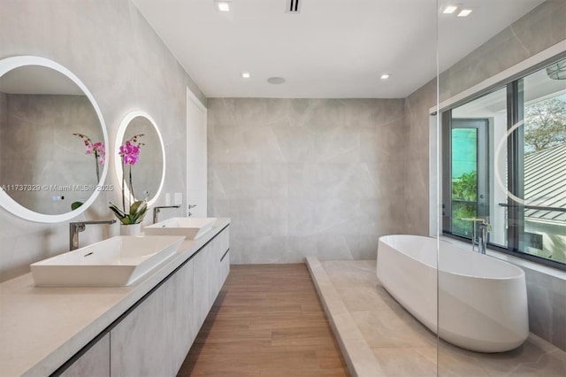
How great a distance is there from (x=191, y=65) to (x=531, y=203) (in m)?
3.22

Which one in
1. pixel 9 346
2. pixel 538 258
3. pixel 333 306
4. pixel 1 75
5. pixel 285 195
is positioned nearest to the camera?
pixel 9 346

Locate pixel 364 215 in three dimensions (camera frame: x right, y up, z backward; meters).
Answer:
(1.31, -0.43, -4.24)

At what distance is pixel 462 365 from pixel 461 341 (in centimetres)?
12

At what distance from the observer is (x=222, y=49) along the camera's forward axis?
268 cm

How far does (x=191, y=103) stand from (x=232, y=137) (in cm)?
84

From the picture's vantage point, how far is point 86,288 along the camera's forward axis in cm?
101

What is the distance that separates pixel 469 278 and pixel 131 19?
2938mm

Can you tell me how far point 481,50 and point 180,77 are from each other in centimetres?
278

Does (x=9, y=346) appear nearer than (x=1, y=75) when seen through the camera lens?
Yes

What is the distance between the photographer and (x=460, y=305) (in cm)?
165

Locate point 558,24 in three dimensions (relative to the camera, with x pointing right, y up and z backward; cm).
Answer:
(127, 76, -122)

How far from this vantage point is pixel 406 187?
163 inches

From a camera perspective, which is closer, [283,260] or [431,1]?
[431,1]

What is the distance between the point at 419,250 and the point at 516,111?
2286 mm

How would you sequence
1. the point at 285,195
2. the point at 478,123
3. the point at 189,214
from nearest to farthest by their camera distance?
1. the point at 478,123
2. the point at 189,214
3. the point at 285,195

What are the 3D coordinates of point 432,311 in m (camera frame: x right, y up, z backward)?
(1.19, -0.98, -2.11)

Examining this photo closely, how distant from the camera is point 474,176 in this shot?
154cm

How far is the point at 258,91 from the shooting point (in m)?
3.88

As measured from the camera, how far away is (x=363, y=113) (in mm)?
4223

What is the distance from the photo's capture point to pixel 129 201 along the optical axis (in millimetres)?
1947

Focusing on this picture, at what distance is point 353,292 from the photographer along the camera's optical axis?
9.87 feet

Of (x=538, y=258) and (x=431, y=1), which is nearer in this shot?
(x=538, y=258)
